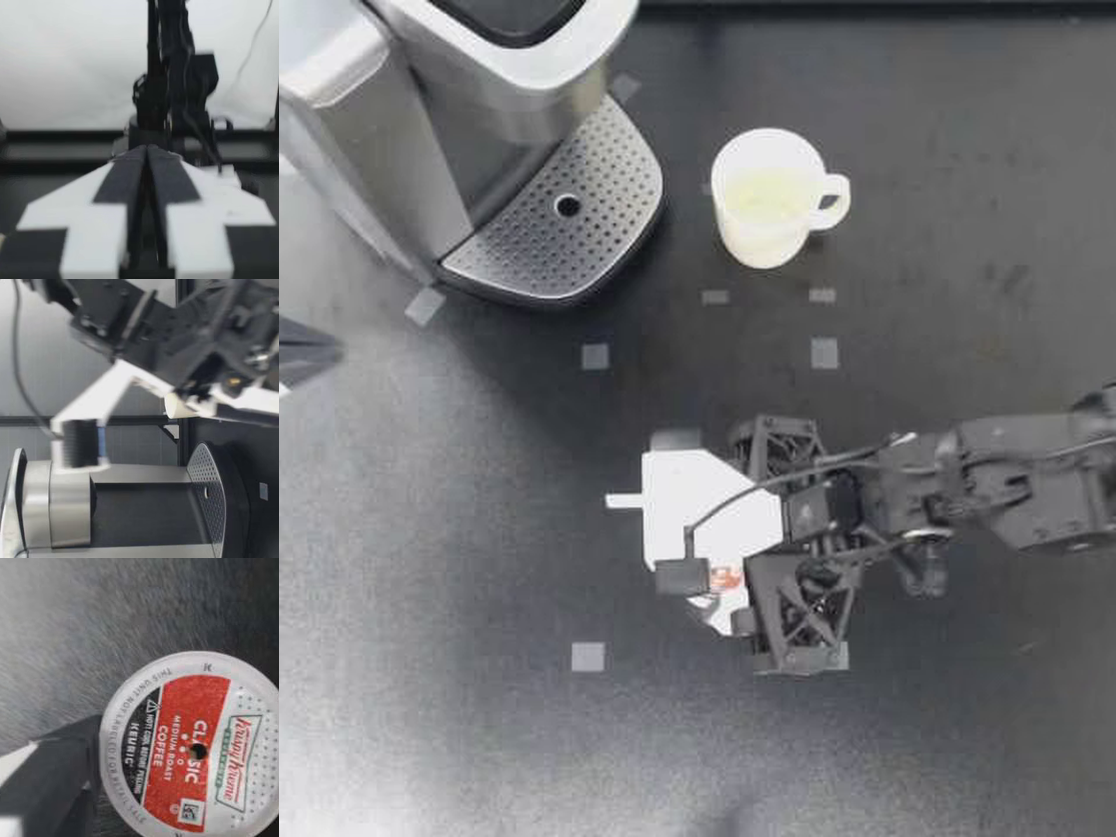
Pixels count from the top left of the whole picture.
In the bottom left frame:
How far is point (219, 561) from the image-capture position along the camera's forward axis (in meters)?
0.189

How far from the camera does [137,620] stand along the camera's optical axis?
193 millimetres

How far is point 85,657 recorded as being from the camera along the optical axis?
7.72 inches

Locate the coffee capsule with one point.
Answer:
(198, 752)

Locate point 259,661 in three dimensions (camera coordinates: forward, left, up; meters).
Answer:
(0.189, -0.037, 0.011)

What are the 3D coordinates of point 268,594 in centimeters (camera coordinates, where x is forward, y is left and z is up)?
(18.7, -3.9, 3.2)

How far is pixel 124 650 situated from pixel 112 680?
0.033ft

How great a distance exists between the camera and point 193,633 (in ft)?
0.627

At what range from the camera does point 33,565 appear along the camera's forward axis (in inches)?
7.74

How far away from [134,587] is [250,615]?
0.121 feet

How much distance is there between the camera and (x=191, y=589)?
191mm

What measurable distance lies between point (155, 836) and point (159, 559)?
3.81 inches

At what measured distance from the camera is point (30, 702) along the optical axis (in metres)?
0.199

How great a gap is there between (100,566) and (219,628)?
4.2 cm

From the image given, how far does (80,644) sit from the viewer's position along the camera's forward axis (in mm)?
196
